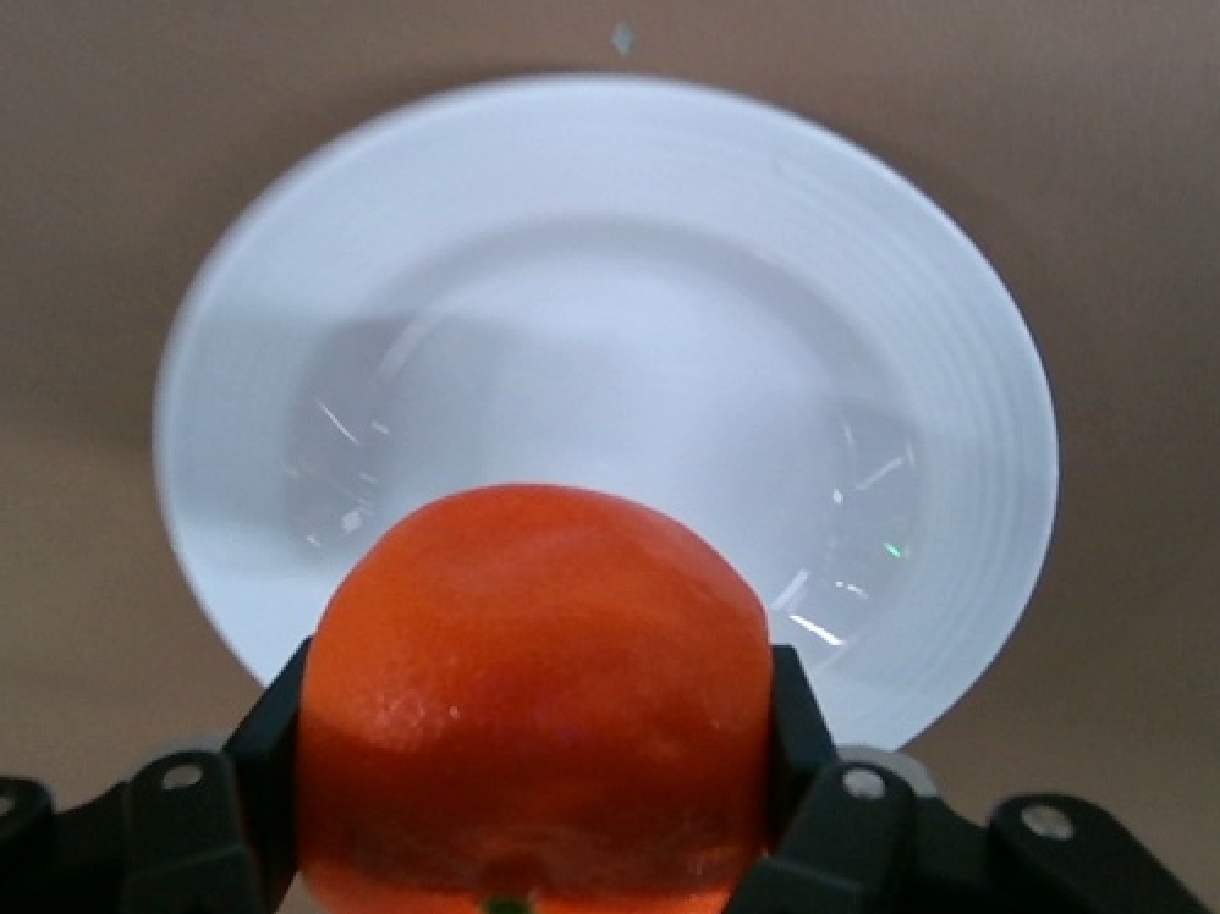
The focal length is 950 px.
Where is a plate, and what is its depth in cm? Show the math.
Location: (654, 292)
Endpoints: (167, 349), (1054, 443)
Apparent size = √((1054 - 167)² + (443 - 349)²) = 892 px
True size ≈ 20.7 cm
Distance = focal length · true size / apparent size = 950 · 20.7 / 892 = 22.0 cm
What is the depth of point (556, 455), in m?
0.25
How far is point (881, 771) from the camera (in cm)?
11.3
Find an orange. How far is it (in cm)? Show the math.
Location: (534, 719)
Endpoints: (301, 708), (768, 708)
Apparent size = 768 - 301 = 467 px
True size ≈ 6.5 cm
Distance = focal length · true size / apparent size = 950 · 6.5 / 467 = 13.2 cm
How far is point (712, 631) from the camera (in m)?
0.14
